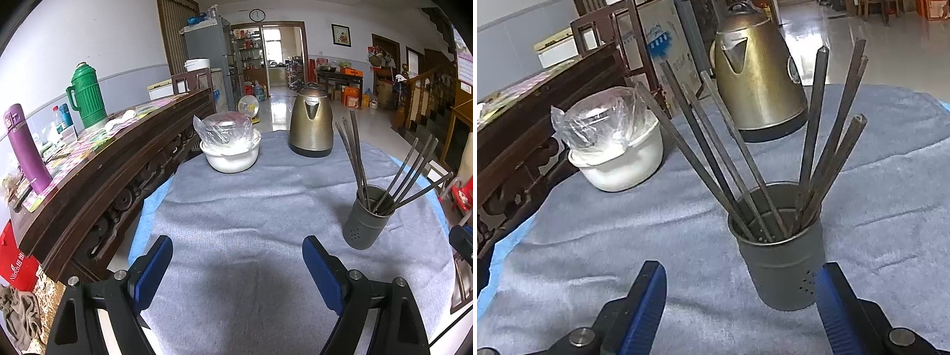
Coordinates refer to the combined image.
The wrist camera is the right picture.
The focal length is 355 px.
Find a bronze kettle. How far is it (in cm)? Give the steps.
Pixel: (760, 83)
Opposite edges: (728, 11), (781, 136)
Span in pixels = √((781 - 728)² + (136 - 11)²) = 136 px
Physical span ≈ 23.2 cm
Depth = focal length · physical span / span in pixels = 355 · 23.2 / 136 = 60.6 cm
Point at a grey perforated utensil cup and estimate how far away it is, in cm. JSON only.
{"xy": [780, 250], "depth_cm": 27.0}
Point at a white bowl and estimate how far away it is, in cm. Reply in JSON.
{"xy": [622, 160], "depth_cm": 55.5}
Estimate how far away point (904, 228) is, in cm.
36.1
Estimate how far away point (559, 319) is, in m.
0.38
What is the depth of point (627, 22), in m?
1.53
